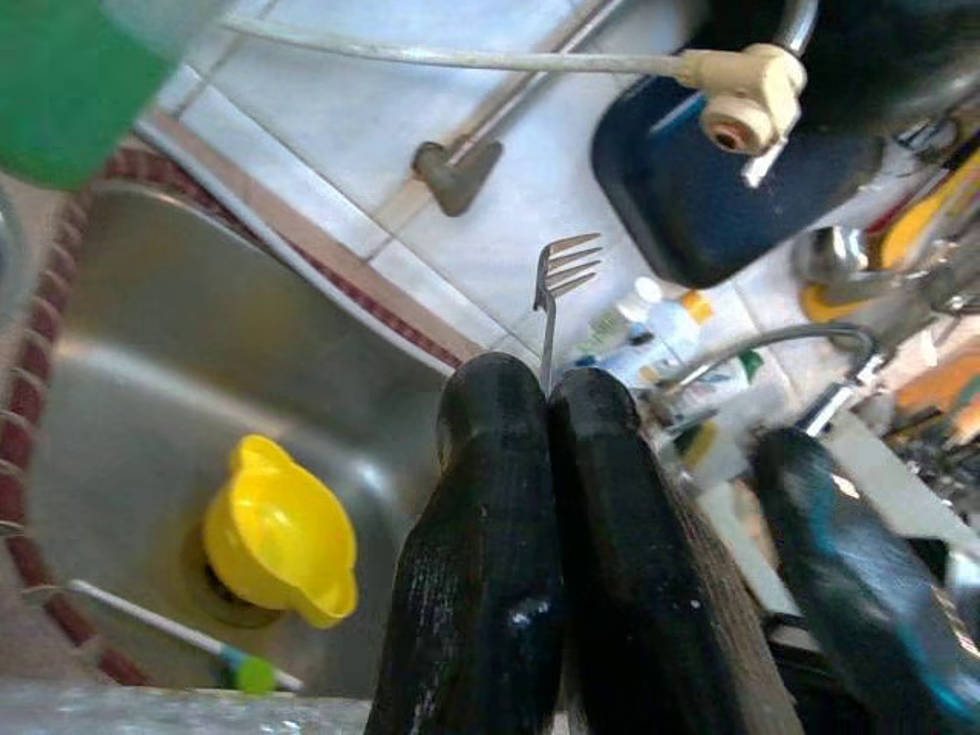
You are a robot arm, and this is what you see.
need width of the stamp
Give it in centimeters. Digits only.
Not visible

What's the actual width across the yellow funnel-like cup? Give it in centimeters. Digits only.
11.4

